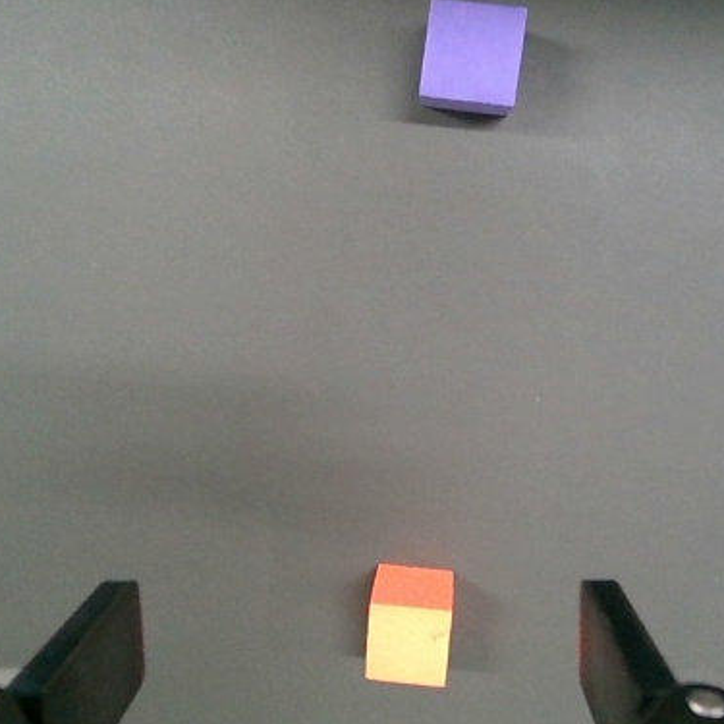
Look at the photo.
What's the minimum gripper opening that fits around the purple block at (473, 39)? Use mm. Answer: 59 mm
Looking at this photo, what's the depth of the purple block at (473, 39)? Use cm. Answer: 46.7 cm
